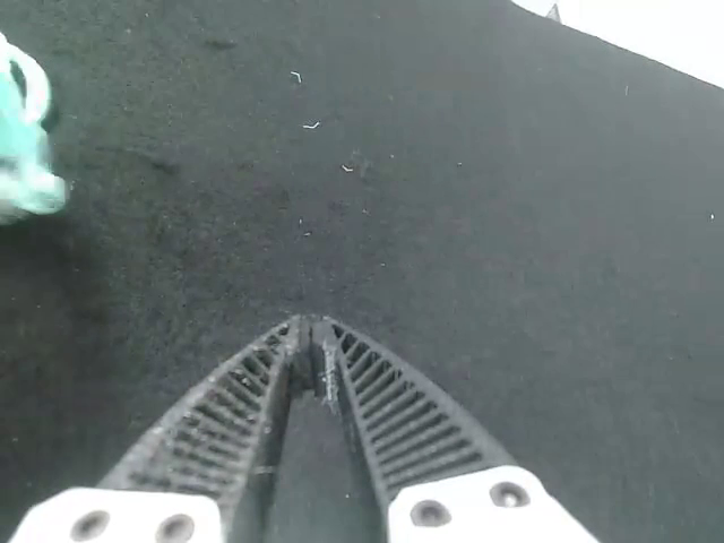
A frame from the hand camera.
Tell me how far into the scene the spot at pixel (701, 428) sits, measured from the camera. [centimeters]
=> Maybe 22.7 cm.
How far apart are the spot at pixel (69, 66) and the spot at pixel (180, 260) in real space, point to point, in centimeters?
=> They're about 11.6 cm apart.
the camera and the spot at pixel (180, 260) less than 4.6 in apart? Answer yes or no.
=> no
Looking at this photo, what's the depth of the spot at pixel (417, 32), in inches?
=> About 13.1 in from the camera.
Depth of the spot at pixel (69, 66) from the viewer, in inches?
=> About 9.3 in from the camera.
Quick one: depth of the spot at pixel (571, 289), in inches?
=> Close to 9.8 in.
